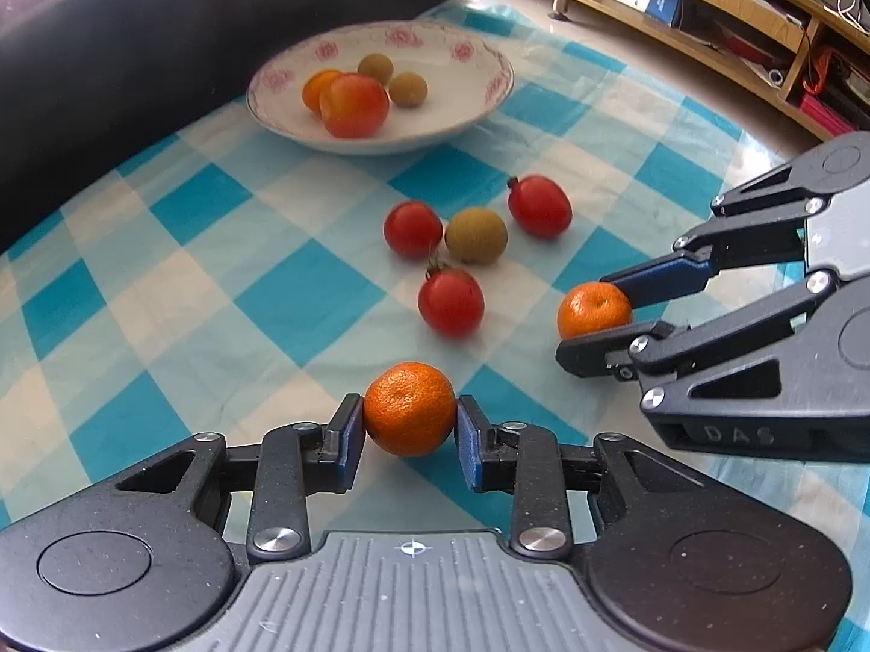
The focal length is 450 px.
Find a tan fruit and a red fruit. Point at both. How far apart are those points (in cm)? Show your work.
Tan fruit: pixel (475, 236), depth ≈ 20.0 cm
Red fruit: pixel (412, 228), depth ≈ 20.3 cm
Difference in the image plane ≈ 2.9 cm
Depth difference = 20.3 − 20.0 = 0.3 cm
Straight-line distance = √(difference in the image plane² + depth difference²) = √(2.9² + 0.3²) = 2.9 cm
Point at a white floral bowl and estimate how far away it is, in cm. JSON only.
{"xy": [468, 76], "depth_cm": 28.9}
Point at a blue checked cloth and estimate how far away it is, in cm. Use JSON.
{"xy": [224, 285], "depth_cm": 20.8}
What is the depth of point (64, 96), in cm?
21.6
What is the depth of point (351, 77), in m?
0.23
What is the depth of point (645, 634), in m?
0.04
